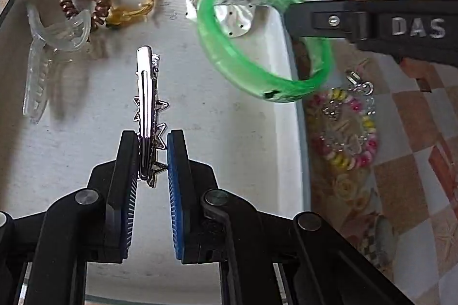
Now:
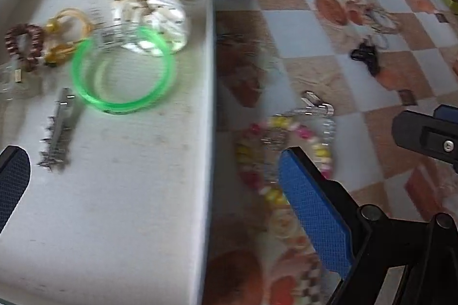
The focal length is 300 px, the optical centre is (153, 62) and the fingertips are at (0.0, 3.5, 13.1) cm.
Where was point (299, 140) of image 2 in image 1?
[351, 112]
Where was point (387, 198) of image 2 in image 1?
[417, 168]
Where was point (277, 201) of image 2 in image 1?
[341, 166]
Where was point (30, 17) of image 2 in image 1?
out of view
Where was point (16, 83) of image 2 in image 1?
[85, 41]
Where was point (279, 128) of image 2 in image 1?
[336, 100]
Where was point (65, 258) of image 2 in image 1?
[153, 237]
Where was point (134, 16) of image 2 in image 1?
out of view
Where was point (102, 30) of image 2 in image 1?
out of view
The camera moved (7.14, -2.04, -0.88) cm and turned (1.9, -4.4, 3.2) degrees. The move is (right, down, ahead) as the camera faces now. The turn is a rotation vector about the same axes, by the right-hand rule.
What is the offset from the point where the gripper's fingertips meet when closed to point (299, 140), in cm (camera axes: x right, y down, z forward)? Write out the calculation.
Same point in image 1: (351, 112)
Lens distortion: too large to triangulate
Estimated depth ≈ 19.8 cm
Right of the camera ≈ 10.8 cm
Down from the camera ≈ 5.8 cm
From the fingertips = (right, down, depth) - fingertips = (10.8, 5.8, 19.8) - (0.0, 3.5, 13.1) = (10.8, 2.3, 6.7) cm
Between the fingers? no
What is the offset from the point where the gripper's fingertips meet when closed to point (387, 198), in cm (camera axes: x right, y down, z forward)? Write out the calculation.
Same point in image 1: (417, 168)
Lens distortion: too large to triangulate
Estimated depth ≈ 16.6 cm
Right of the camera ≈ 18.7 cm
Down from the camera ≈ 10.9 cm
From the fingertips = (right, down, depth) - fingertips = (18.7, 10.9, 16.6) - (0.0, 3.5, 13.1) = (18.7, 7.4, 3.5) cm
Between the fingers? no
